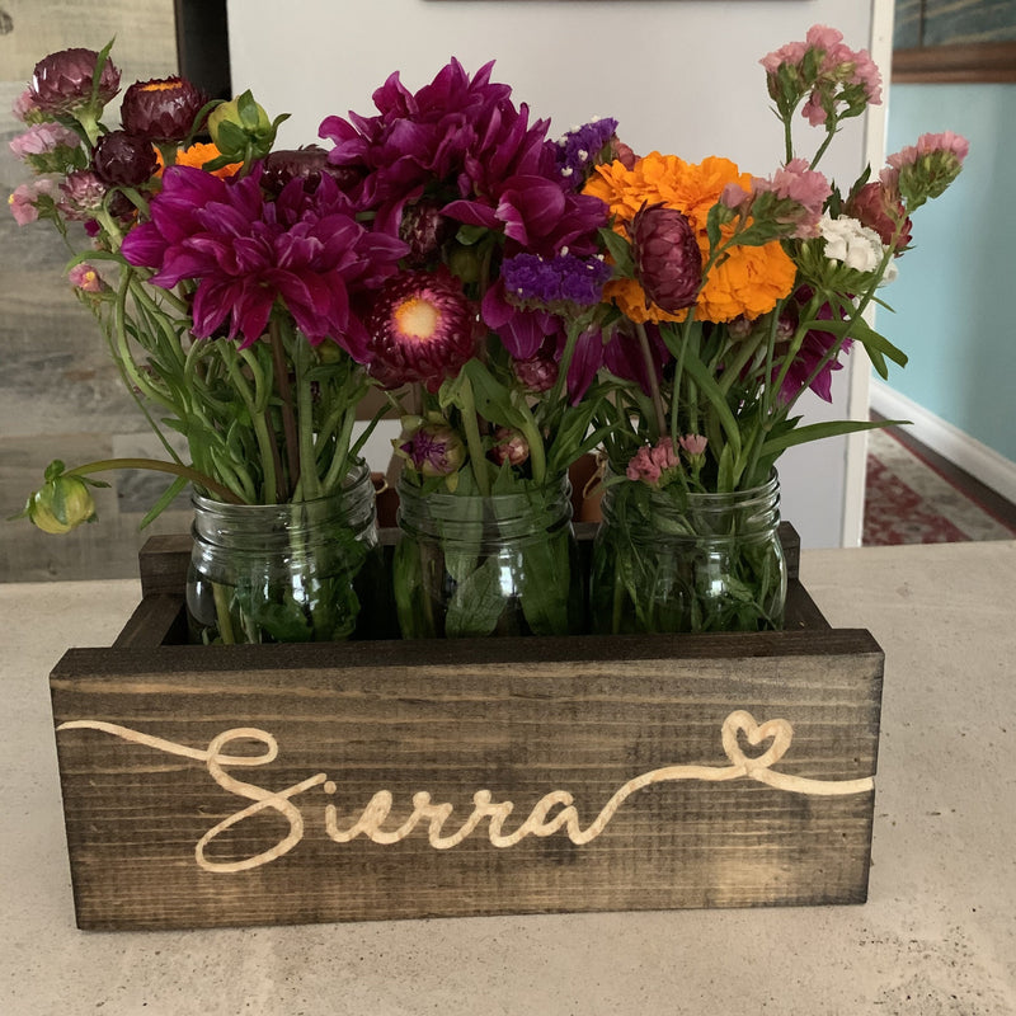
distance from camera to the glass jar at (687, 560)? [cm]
72.2 cm.

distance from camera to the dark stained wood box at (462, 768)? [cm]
70.5 cm.

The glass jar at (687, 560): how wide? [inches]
I'd say 2.9 in.

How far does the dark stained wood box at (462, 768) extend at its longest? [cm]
Approximately 30.9 cm.

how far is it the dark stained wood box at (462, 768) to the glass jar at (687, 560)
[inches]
Roughly 4.7 in in a straight line.

